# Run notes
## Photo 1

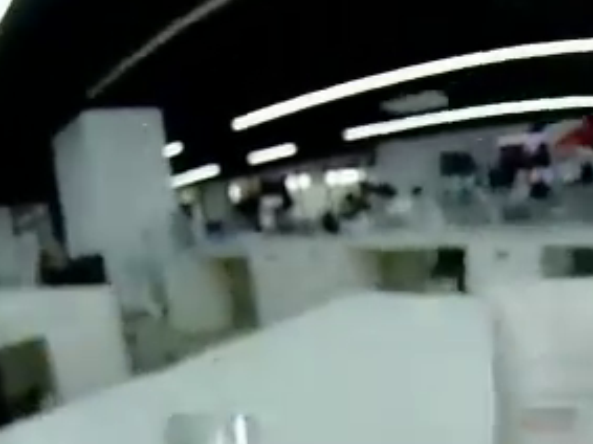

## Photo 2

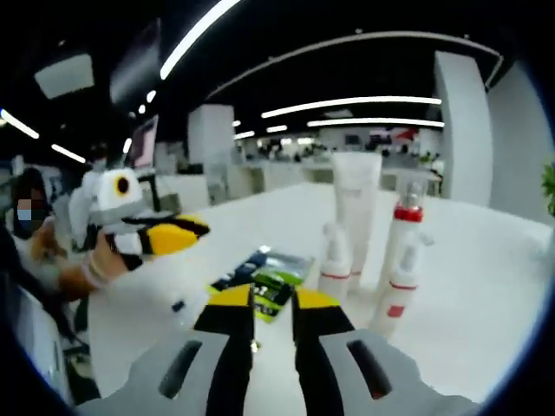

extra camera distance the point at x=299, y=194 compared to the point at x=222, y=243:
44 centimetres.
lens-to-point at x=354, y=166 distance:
19 centimetres.
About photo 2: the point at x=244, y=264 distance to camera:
32 centimetres.
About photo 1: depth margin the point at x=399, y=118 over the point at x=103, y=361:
282 centimetres.
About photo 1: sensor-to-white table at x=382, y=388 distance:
51 centimetres.
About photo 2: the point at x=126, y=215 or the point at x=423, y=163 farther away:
The point at x=423, y=163.
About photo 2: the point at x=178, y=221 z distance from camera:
20 centimetres.
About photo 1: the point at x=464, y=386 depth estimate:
48 centimetres.
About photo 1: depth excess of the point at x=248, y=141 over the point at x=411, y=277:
234 centimetres.
